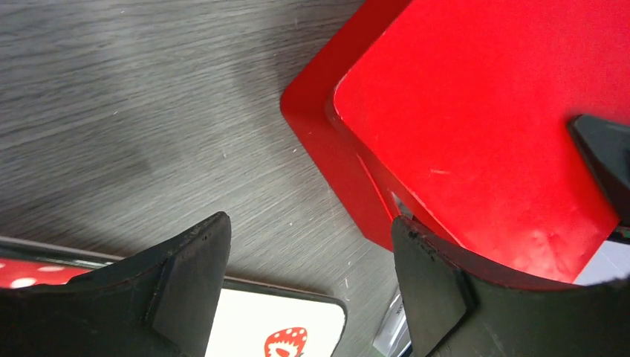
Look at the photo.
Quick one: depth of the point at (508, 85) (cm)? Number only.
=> 17.8
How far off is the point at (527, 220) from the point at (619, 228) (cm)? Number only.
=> 8.2
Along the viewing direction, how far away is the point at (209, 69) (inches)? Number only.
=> 6.3
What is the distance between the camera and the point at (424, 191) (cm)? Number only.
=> 16.5
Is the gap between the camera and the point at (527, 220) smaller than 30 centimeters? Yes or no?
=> Yes.
